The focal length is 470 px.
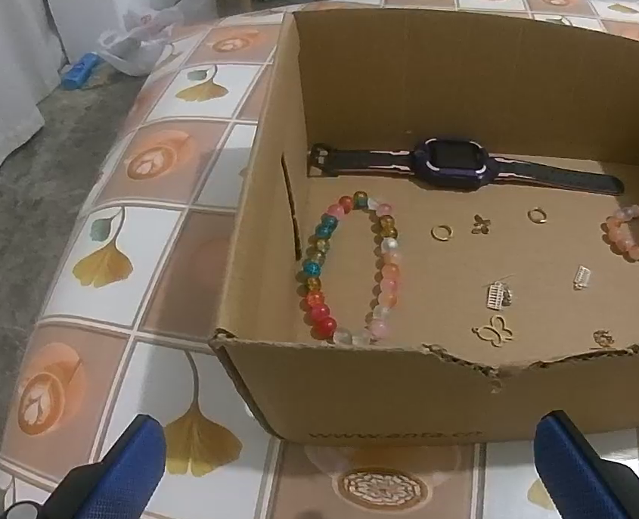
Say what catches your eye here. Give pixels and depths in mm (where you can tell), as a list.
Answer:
- purple watch (458, 163): 296 mm
- open cardboard box (499, 400)

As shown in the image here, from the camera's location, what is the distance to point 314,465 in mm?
204

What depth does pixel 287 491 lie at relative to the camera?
197mm

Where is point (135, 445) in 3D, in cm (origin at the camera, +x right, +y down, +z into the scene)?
(-4.2, 4.1, 9.3)

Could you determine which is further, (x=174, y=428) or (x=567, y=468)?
(x=174, y=428)

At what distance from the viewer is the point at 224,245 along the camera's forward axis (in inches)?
11.36

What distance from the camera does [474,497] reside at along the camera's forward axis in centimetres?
18.7

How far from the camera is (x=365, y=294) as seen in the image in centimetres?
25.6

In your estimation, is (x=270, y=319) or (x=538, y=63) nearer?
(x=270, y=319)

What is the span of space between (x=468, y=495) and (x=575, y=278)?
145 mm

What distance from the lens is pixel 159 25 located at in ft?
4.086

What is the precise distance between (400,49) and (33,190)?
1.138m

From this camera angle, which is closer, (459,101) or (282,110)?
(282,110)

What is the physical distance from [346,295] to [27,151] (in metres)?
1.330

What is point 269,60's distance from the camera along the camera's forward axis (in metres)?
0.429

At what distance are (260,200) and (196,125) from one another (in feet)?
0.760

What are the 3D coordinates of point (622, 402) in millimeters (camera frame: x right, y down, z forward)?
(122, 56, 152)

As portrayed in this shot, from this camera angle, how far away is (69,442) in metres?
0.214
